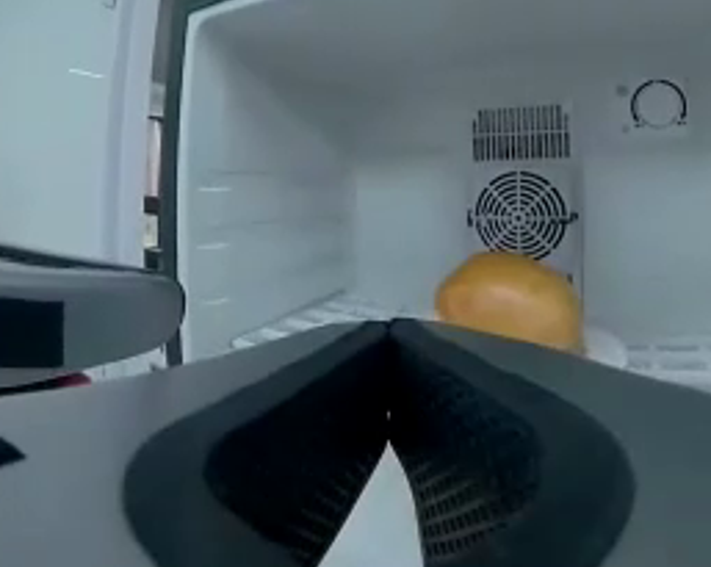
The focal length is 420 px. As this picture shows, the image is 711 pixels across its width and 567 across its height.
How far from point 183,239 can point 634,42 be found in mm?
362

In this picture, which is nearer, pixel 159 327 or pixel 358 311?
pixel 159 327

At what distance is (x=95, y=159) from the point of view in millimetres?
1343

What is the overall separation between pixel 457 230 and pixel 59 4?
153.2cm

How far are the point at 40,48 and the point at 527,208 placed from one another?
1.53 meters

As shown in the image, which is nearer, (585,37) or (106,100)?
(585,37)

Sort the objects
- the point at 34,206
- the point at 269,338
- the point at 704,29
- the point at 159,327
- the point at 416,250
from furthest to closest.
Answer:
the point at 34,206
the point at 416,250
the point at 269,338
the point at 704,29
the point at 159,327

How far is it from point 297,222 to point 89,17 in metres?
1.45

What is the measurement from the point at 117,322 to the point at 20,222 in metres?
1.46

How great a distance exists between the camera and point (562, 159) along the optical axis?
322mm

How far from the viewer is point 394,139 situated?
0.40 m

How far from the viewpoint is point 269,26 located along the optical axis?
24.0cm

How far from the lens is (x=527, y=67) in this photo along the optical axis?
31.1 cm

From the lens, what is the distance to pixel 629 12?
0.18m

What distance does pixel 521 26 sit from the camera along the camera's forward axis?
224mm

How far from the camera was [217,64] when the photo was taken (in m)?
0.27

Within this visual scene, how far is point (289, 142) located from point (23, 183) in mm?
1298

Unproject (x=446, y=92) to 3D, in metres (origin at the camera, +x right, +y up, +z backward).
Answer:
(0.086, 0.176, -0.358)

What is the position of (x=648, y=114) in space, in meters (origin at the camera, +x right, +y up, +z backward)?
(0.241, 0.120, -0.273)

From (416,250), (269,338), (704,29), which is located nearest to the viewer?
(704,29)

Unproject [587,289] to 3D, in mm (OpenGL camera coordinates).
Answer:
(196, -15, -340)

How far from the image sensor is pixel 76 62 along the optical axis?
46.38 inches
